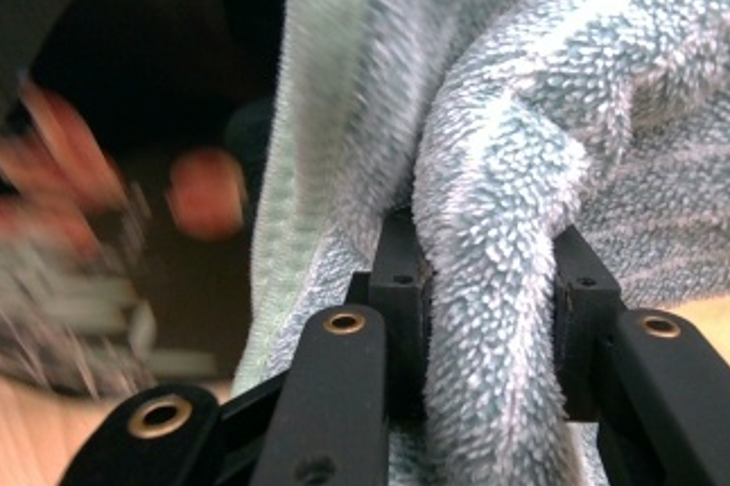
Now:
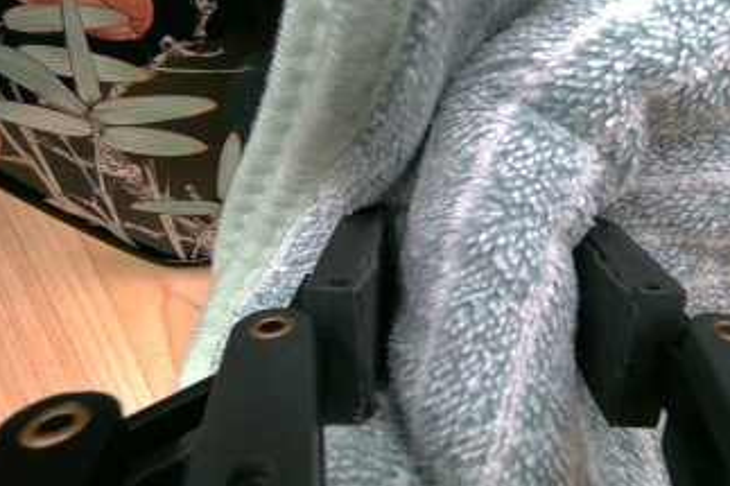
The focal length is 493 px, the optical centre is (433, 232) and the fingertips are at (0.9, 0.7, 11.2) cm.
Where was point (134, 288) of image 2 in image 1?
[45, 424]
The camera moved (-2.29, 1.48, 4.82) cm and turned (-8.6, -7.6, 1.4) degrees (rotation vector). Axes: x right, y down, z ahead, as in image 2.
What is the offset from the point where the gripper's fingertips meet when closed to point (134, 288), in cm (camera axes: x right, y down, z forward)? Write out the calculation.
In image 1: (45, 424)
Lens distortion: too large to triangulate
Depth by eye ≈ 12.5 cm
Right of the camera = (x − centre x) × depth / focal length = (134 − 433) × 12.5 / 493 = -7.6 cm
Down from the camera = (y − centre y) × depth / focal length = (288 − 232) × 12.5 / 493 = 1.4 cm
From the fingertips = (right, down, depth) − fingertips = (-7.6, 1.4, 12.5) − (0.9, 0.7, 11.2) = (-8.5, 0.7, 1.3) cm
Between the fingers? no
